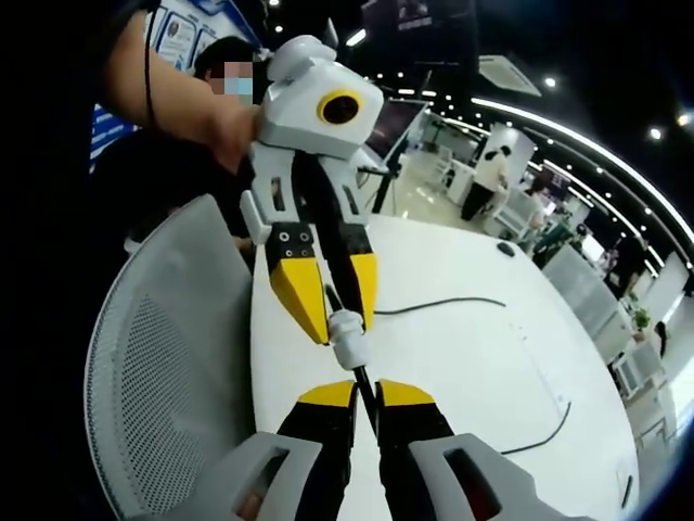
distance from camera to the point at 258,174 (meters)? Approximately 0.116 meters.
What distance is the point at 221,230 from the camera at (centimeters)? Approximately 29.9 centimeters.
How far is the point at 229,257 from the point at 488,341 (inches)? Approximately 20.4 inches.
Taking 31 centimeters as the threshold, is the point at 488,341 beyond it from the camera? Yep.
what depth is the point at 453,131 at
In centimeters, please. Approximately 478.0 centimeters.
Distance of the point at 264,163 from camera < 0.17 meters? Yep.
